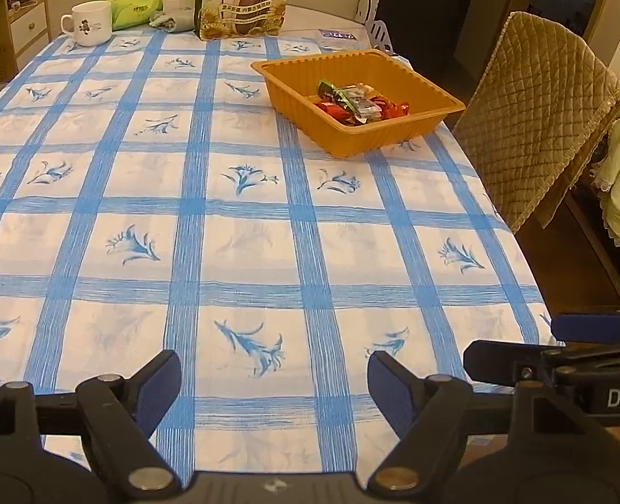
Length of the straight line joining the surface at 267,399 and the surface at 542,334?
[1] 673mm
[2] 314mm
[3] 1446mm
[4] 3103mm
=> [2]
Is the distance from the camera to the surface at 267,399 greater than the distance to the surface at 170,193?
[1] No
[2] Yes
=> [1]
Roughly how much farther back than the surface at 542,334 is the surface at 42,19?
[1] 794mm
[2] 399mm
=> [1]
How far back from the lens is the surface at 88,206?
[1] 417mm
[2] 190mm
=> [1]
From this vantage point, how far off is the surface at 20,275?
[1] 176mm
[2] 47mm
[3] 340mm
[4] 91mm
=> [3]
Depth reading at the surface at 249,271?
[1] 163mm
[2] 255mm
[3] 401mm
=> [3]
